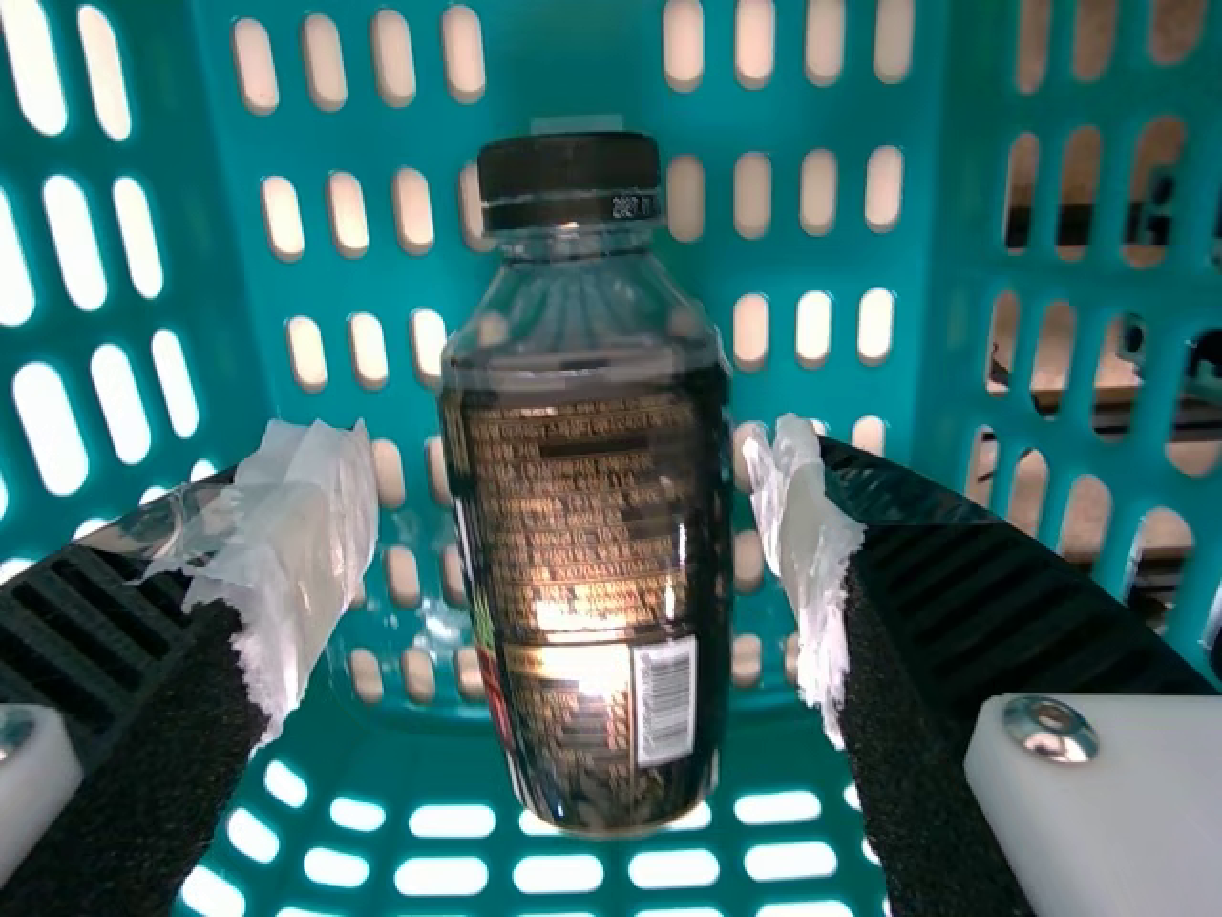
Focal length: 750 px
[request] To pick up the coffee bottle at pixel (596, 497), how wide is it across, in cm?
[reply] 6.0 cm
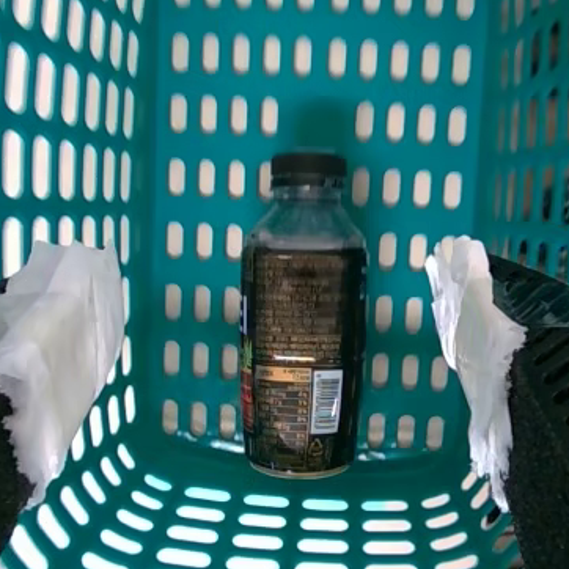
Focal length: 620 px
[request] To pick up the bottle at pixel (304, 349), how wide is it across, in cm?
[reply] 6.1 cm
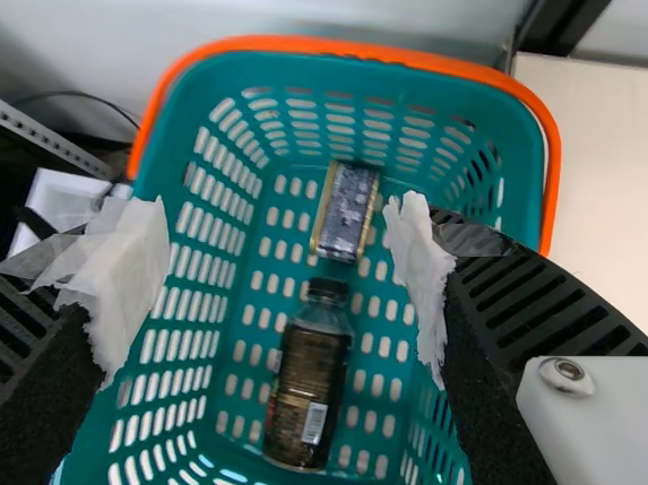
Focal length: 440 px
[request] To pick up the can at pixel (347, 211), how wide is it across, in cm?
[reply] 5.1 cm
